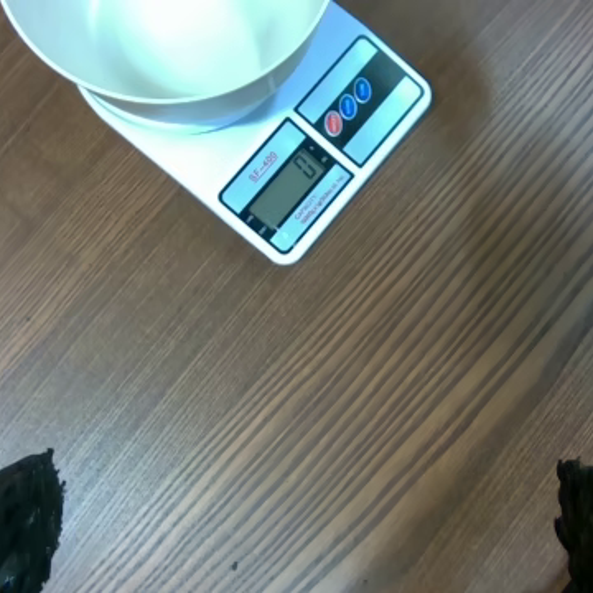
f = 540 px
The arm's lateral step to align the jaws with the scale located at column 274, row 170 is three centimetres left.
